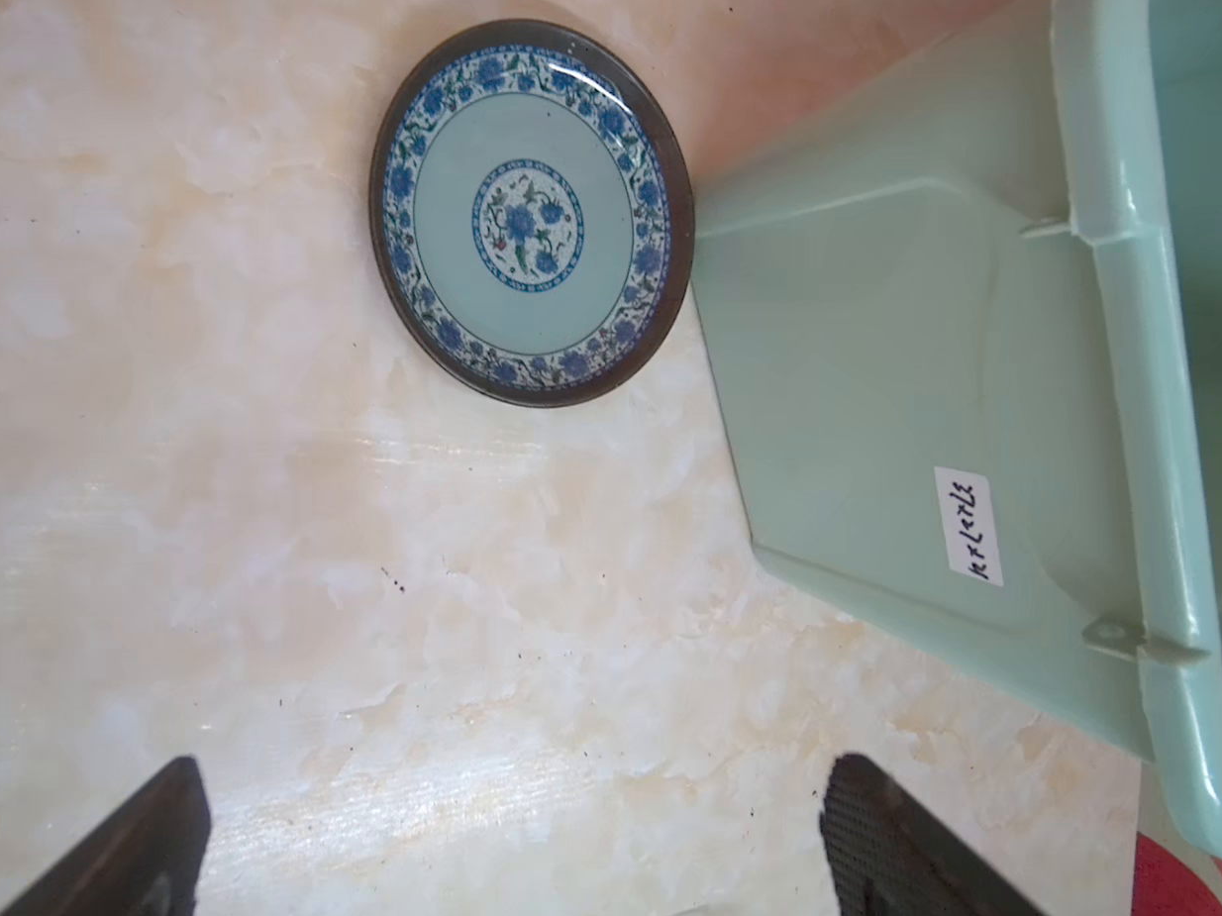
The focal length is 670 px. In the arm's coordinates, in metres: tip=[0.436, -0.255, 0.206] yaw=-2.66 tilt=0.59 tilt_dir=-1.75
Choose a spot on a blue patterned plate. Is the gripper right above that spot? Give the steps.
Blue patterned plate: at (530, 214)
Going straight down, the gripper lands at: (333, 535)
Gap right in the picture ≈ 0.084 m
Gap up in the picture ≈ 0.129 m
Picture right, in the arm's axes = (cos(yaw), sin(yaw)) = (cos(-2.66), sin(-2.66)) = (-0.886, -0.463)
Picture up, in the arm's axes = (-sin(yaw), cos(yaw)) = (0.463, -0.886)
Move = gap right × picture right + gap up × picture up = 0.084 × (-0.886, -0.463) + 0.129 × (0.463, -0.886) = (-0.015, -0.153) m
New position = tip + move = (0.436, -0.255) + (-0.015, -0.153) = (0.421, -0.408) m
Distance to move = √((-0.015)² + (-0.153)²) = 0.154 m
Lined up (within 0.02 m)? 0.154 ≥ 0.02, so no
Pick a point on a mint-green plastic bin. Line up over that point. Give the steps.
Mint-green plastic bin: at (891, 360)
Going straight down, the gripper lands at: (333, 535)
Gap right in the picture ≈ 0.175 m
Gap up in the picture ≈ 0.064 m
Picture right, in the arm's axes = (cos(yaw), sin(yaw)) = (cos(-2.66), sin(-2.66)) = (-0.886, -0.463)
Picture up, in the arm's axes = (-sin(yaw), cos(yaw)) = (0.463, -0.886)
Move = gap right × picture right + gap up × picture up = 0.175 × (-0.886, -0.463) + 0.064 × (0.463, -0.886) = (-0.125, -0.138) m
New position = tip + move = (0.436, -0.255) + (-0.125, -0.138) = (0.311, -0.393) m
Distance to move = √((-0.125)² + (-0.138)²) = 0.186 m
Lined up before the move (within 0.02 m)? 0.186 ≥ 0.02, so no
